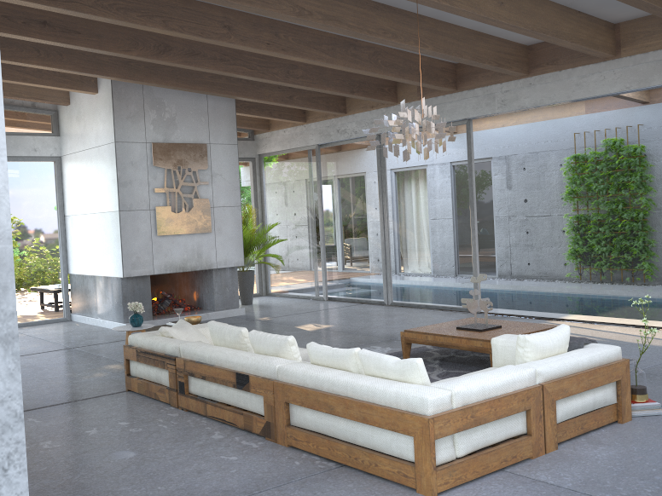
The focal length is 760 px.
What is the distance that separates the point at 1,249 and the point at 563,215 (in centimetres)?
1366

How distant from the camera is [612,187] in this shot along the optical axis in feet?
43.9

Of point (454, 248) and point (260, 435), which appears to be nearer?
point (260, 435)

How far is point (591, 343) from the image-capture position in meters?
5.26

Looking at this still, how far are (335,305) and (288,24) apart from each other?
521 cm

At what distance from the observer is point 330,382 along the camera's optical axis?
4.59 m

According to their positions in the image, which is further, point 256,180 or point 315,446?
point 256,180

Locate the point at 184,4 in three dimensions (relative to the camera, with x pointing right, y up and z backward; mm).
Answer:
(-1536, 2558, -7859)

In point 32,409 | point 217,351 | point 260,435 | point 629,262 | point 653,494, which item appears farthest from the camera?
point 629,262

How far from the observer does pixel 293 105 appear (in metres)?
11.7

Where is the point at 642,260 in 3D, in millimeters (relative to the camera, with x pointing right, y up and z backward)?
(5266, -207, -13030)

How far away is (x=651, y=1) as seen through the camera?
6.96 meters

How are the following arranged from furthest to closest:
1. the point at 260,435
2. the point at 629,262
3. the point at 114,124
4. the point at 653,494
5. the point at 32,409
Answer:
the point at 629,262 → the point at 114,124 → the point at 32,409 → the point at 260,435 → the point at 653,494

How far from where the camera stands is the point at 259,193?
14568mm

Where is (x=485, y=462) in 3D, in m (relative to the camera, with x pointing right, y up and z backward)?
(0.85, -1.18, -4.23)

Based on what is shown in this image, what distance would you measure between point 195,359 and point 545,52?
20.2 ft

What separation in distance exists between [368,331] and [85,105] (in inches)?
216

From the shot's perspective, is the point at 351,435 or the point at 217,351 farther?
the point at 217,351

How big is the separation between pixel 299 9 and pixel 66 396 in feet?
13.9

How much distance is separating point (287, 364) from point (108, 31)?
5.31m

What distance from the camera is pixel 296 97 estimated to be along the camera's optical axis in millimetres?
11748

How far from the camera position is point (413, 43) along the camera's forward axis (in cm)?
837

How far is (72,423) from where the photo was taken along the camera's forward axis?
227 inches
